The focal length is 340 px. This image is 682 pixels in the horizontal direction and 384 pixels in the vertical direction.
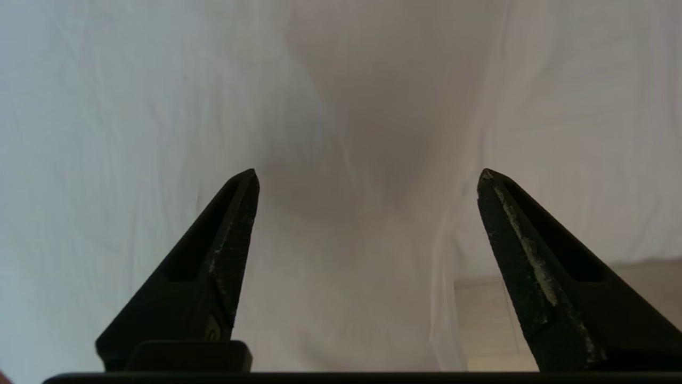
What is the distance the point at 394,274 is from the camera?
330 mm

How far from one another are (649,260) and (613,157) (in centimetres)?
10.5

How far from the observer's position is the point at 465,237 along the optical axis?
295mm

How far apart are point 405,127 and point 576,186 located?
0.138 meters

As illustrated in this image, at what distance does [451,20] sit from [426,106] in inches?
2.60

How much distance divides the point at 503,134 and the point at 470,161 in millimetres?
32

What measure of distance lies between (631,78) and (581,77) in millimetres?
31

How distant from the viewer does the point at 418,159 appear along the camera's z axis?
0.945ft

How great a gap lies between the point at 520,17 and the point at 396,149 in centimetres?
13.1

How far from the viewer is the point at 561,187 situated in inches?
10.29

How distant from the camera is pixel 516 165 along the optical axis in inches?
10.48

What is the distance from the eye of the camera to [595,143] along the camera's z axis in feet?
0.813

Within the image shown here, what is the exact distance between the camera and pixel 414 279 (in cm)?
32.7

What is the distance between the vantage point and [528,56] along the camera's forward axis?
0.819ft

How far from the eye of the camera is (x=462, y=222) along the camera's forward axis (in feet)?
0.954

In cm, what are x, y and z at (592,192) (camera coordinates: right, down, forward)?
(19.0, -0.1, 25.7)

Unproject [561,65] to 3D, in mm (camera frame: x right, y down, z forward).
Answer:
(159, -92, 244)

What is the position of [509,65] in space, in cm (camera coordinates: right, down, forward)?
(12.6, -9.6, 25.5)
